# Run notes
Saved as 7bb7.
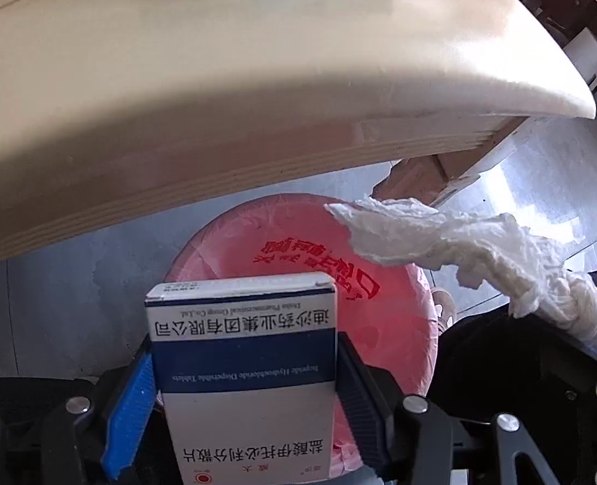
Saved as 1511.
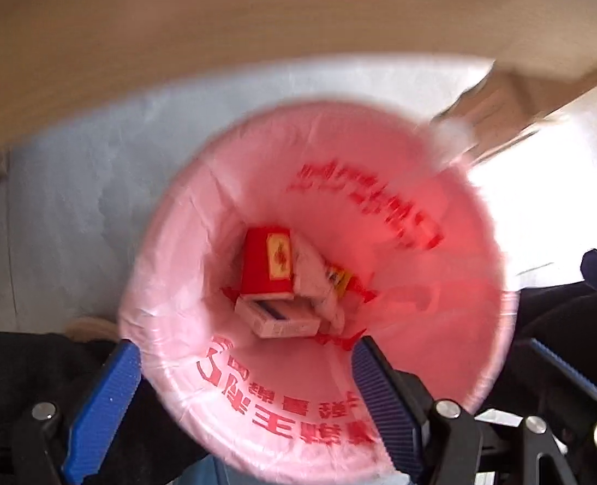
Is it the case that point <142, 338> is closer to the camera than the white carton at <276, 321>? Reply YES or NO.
YES
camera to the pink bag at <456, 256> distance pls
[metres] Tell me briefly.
It's about 0.260 meters away.
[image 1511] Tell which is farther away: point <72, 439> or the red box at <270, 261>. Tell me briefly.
That's the red box at <270, 261>.
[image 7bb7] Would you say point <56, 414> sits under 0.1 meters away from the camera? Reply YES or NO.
YES
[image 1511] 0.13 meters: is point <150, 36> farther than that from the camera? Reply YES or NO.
NO
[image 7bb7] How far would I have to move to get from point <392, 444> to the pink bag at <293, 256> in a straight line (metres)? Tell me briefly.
I get 0.352 meters.
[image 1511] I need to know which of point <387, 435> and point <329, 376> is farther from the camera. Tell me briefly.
Point <329, 376> is further away.
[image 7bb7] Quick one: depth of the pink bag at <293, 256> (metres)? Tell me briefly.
About 0.417 meters.
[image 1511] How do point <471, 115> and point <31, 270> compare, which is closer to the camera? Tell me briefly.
Closer: point <471, 115>
